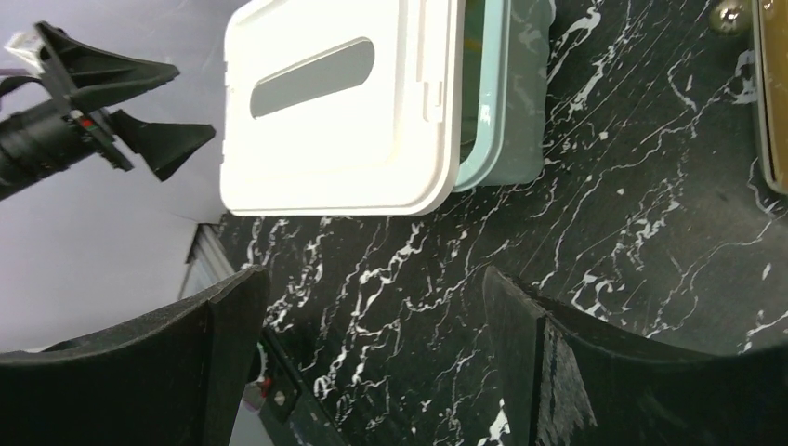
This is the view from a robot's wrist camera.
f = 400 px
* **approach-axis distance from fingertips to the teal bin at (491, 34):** 6.1 in.
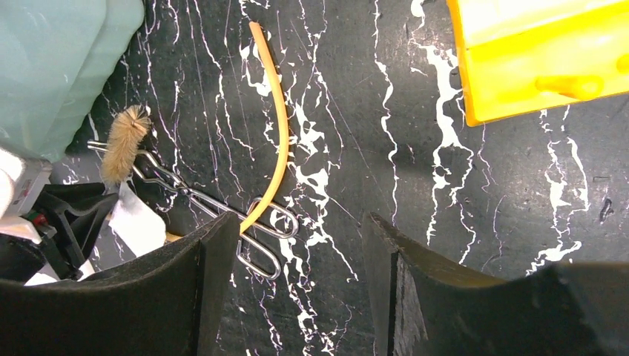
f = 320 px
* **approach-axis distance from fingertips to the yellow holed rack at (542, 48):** 2.7 in.
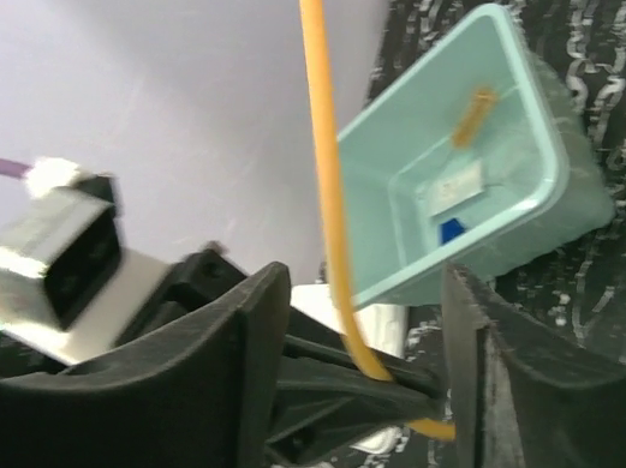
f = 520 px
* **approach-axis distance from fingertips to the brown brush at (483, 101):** 14.2 in.
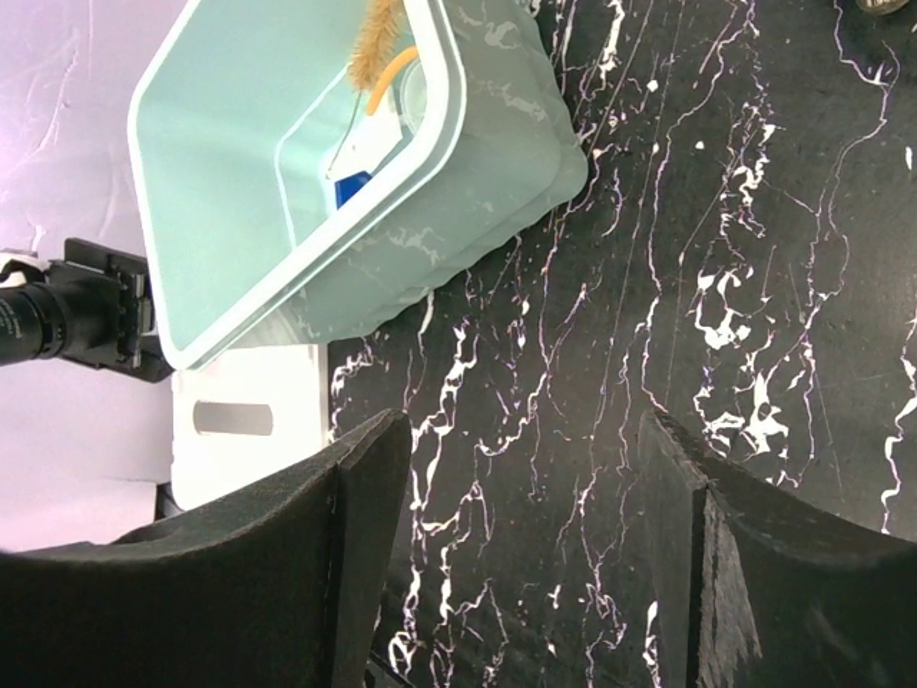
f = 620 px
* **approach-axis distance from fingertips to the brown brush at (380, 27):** 13.5 in.
